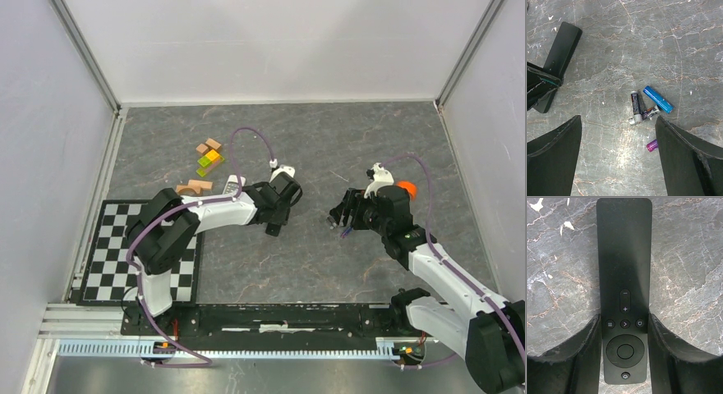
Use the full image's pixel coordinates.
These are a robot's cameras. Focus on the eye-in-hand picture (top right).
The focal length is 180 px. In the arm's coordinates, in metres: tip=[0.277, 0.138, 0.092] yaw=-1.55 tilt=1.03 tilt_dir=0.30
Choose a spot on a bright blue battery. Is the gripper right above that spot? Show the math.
Bright blue battery: at (657, 99)
Going straight down, the gripper lands at: (643, 116)
Offset right in the picture ≈ 0.017 m
Offset up in the picture ≈ 0.022 m
Picture right, in the arm's axes = (cos(yaw), sin(yaw)) = (cos(-1.55), sin(-1.55)) = (0.021, -1.000)
Picture up, in the arm's axes = (-sin(yaw), cos(yaw)) = (1.000, 0.021)
Move = offset right × picture right + offset up × picture up = 0.017 × (0.021, -1.000) + 0.022 × (1.000, 0.021) = (0.022, -0.017) m
Target = tip + move = (0.277, 0.138) + (0.022, -0.017) = (0.299, 0.121) m
Length of the move = √(0.022² + (-0.017)²) = 0.028 m
Lined up (within 0.02 m)? 0.028 ≥ 0.02, so no
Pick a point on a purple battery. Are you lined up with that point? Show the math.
Purple battery: at (652, 145)
Going straight down, the gripper lands at: (643, 116)
Offset right in the picture ≈ 0.009 m
Offset up in the picture ≈ -0.033 m
Picture right, in the arm's axes = (cos(yaw), sin(yaw)) = (cos(-1.55), sin(-1.55)) = (0.021, -1.000)
Picture up, in the arm's axes = (-sin(yaw), cos(yaw)) = (1.000, 0.021)
Move = offset right × picture right + offset up × picture up = 0.009 × (0.021, -1.000) + (-0.033) × (1.000, 0.021) = (-0.033, -0.010) m
Target = tip + move = (0.277, 0.138) + (-0.033, -0.010) = (0.244, 0.128) m
Length of the move = √((-0.033)² + (-0.010)²) = 0.034 m
Lined up (within 0.02 m)? 0.034 ≥ 0.02, so no
